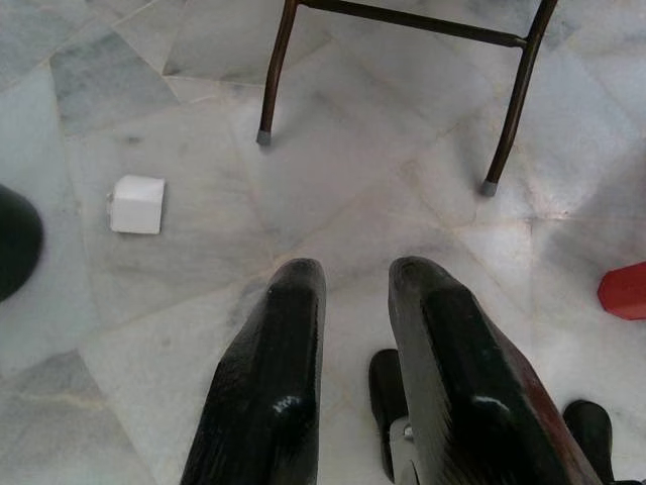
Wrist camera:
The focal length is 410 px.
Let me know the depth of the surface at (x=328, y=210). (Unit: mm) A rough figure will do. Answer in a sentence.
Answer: From the viewpoint of this photo, the surface at (x=328, y=210) is 729mm away.
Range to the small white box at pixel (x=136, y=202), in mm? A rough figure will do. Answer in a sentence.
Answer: Looking through the camera, the small white box at pixel (x=136, y=202) is about 734mm away.
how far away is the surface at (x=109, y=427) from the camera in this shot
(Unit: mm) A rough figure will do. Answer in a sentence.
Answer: In camera coordinates, the surface at (x=109, y=427) has a depth of 669mm.
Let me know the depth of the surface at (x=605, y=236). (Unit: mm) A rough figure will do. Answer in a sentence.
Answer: The distance between the camera and the surface at (x=605, y=236) comes out to 698mm.
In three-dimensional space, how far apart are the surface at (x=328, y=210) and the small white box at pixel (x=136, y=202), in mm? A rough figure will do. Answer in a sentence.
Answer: The segment joining the surface at (x=328, y=210) and the small white box at pixel (x=136, y=202) has a length of 341mm.
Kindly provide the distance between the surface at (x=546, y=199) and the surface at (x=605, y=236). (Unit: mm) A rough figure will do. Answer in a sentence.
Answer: As the crow flies, the surface at (x=546, y=199) to the surface at (x=605, y=236) is 112mm.
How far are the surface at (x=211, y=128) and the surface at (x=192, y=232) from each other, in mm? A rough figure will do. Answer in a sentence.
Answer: Between the surface at (x=211, y=128) and the surface at (x=192, y=232), the distance is 203mm.
